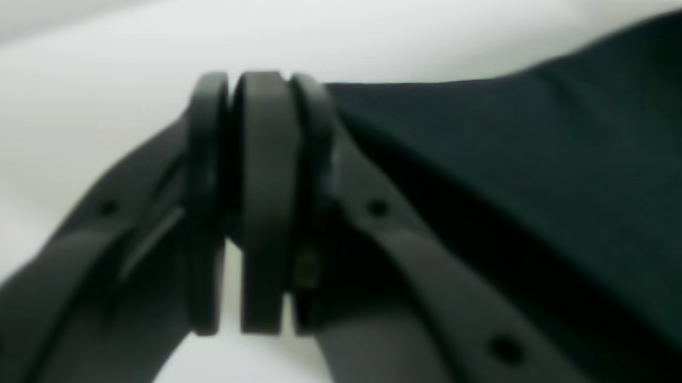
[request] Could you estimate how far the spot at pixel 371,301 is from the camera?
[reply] About 8.4 centimetres
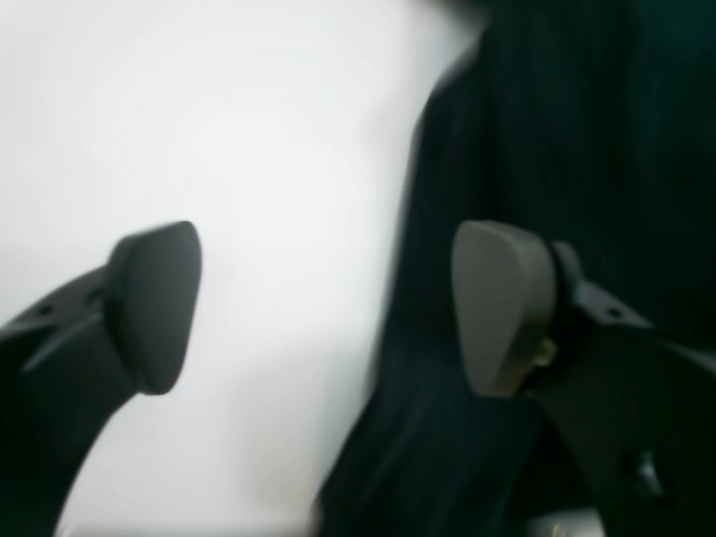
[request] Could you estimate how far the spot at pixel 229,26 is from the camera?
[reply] About 18.4 centimetres
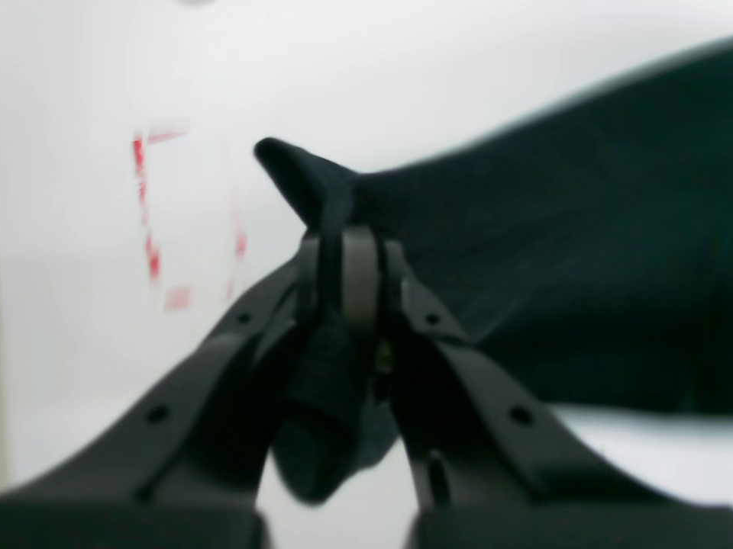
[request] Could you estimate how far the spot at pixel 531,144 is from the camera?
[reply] About 25.6 centimetres
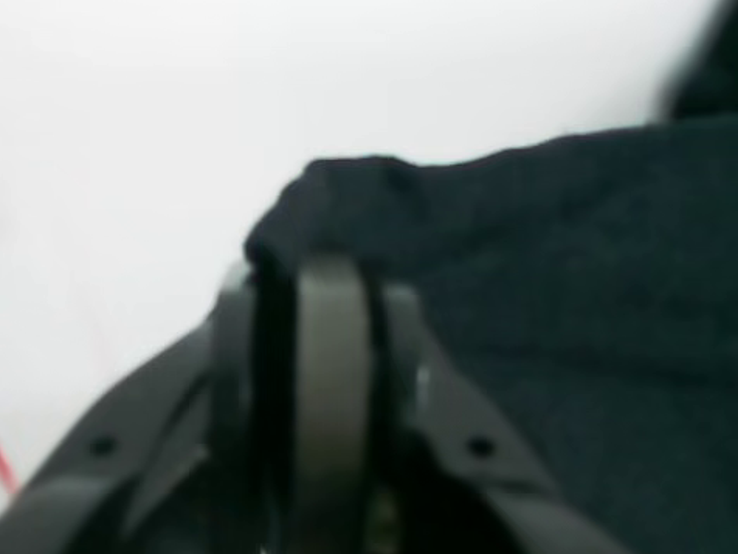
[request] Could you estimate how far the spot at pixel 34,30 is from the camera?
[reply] About 44.0 centimetres
